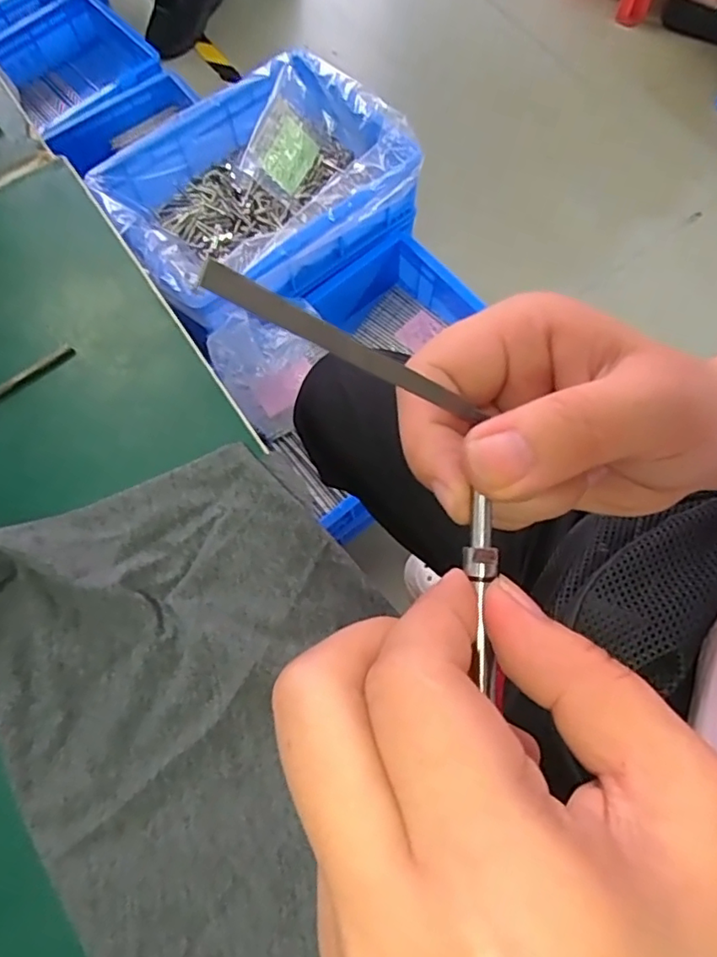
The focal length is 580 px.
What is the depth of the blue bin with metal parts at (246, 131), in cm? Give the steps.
Opposite edges: (146, 271), (397, 112)
True span ≈ 43.5 cm
Span in the image = √((397 - 146)² + (271 - 112)²) = 297 px
Depth = focal length · true span / span in the image = 580 · 43.5 / 297 = 84.9 cm
